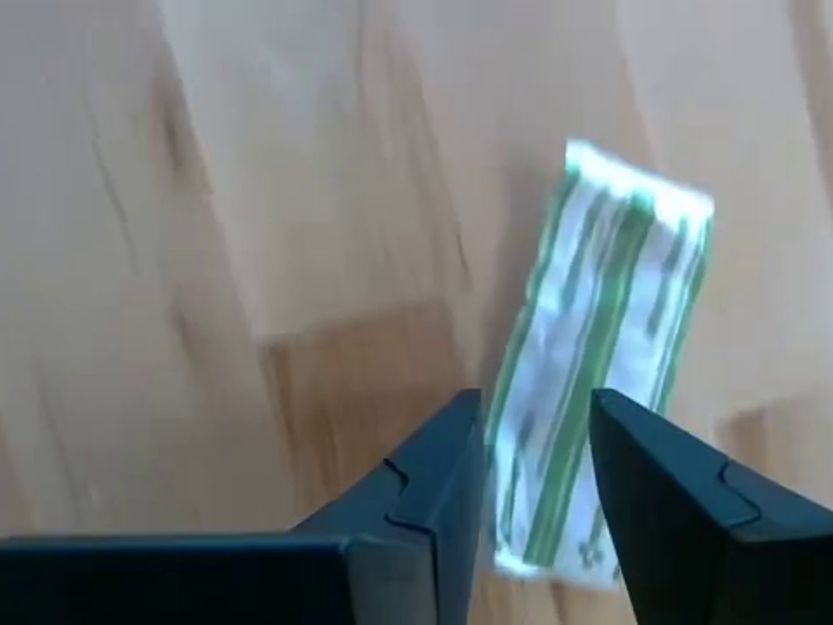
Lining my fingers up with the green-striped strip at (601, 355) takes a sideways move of 12 mm to the right.
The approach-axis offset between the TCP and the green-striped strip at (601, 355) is 13 mm.
